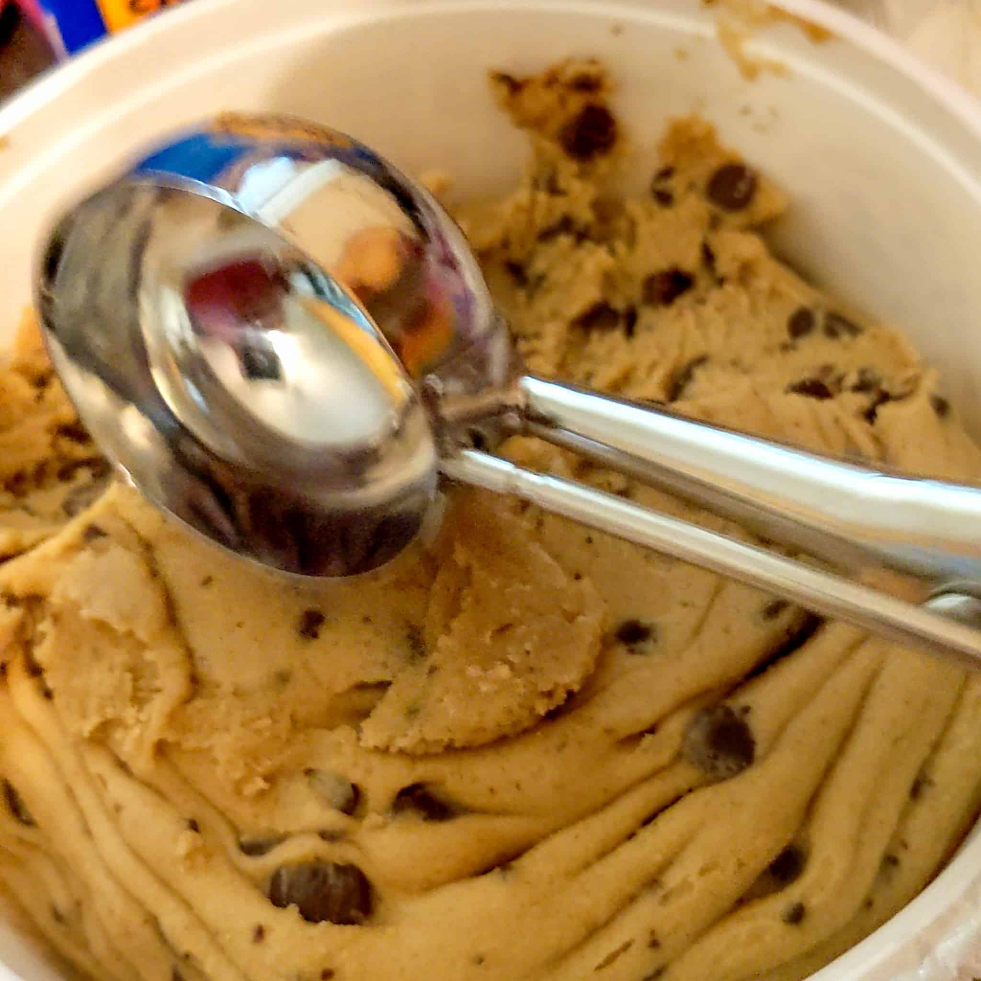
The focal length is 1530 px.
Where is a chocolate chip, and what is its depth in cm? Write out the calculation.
Pixel: (323, 892)
Endpoints: (269, 882), (372, 902)
Apparent size = sqrt((372 - 269)**2 + (902 - 882)**2) = 105 px
True size ~ 1.1 cm
Depth = focal length * true size / apparent size = 1530 * 1.1 / 105 = 16.0 cm
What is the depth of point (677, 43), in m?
0.187
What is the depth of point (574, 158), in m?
0.202
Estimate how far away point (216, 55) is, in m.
0.187
